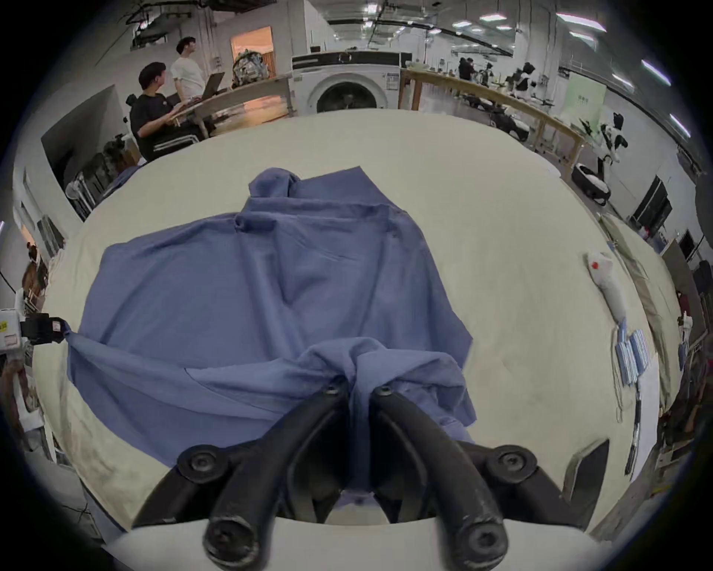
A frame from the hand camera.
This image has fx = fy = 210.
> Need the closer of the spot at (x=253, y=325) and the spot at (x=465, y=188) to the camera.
the spot at (x=253, y=325)
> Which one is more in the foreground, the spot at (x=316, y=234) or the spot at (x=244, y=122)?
the spot at (x=316, y=234)
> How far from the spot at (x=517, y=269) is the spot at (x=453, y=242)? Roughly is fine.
90 mm
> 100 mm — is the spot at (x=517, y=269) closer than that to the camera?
no
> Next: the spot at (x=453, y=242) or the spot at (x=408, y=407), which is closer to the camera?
the spot at (x=408, y=407)
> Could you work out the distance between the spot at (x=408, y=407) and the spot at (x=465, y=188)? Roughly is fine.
341 mm
